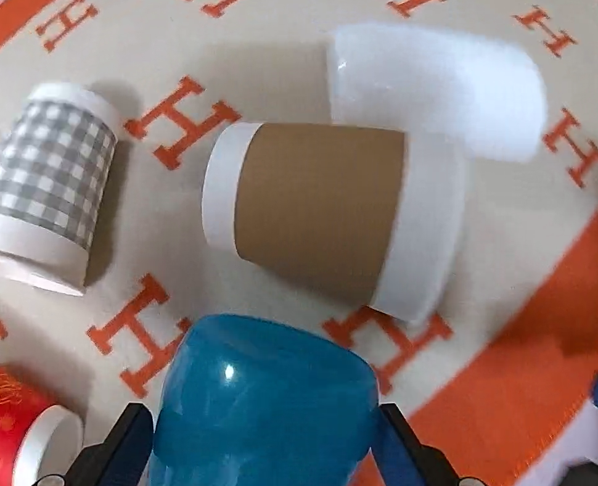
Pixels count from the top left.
Query: Point to the tablecloth, then give the depth in m.
Result: (x=565, y=290), 0.157 metres
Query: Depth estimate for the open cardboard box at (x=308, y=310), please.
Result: no open cardboard box in this image
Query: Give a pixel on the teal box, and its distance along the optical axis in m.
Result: no teal box in this image
Query: Where in the image can you see the blue cup?
Result: (x=251, y=463)
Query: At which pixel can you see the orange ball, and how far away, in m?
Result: orange ball not found
Query: Would you say the point at (x=569, y=250) sits under 0.1 metres away from the camera? (yes/no)
Result: no
Query: distance camera the point at (x=75, y=342)
Result: about 0.146 metres
